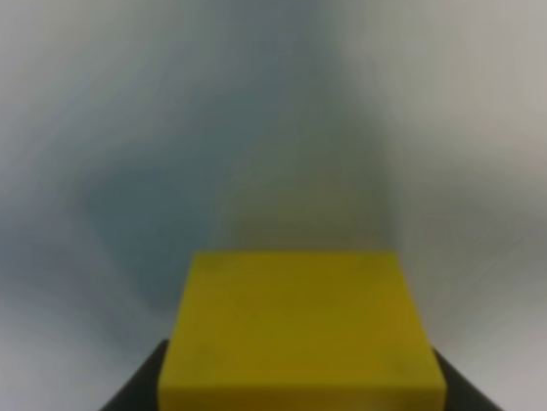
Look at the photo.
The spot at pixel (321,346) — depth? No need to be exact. Approximately 9 cm
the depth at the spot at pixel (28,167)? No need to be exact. Approximately 12 cm
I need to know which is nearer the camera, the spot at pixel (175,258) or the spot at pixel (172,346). The spot at pixel (172,346)
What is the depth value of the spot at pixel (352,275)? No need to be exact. Approximately 11 cm
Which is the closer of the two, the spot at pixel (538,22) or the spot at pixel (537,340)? The spot at pixel (538,22)
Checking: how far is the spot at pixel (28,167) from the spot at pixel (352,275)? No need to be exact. Approximately 7 cm
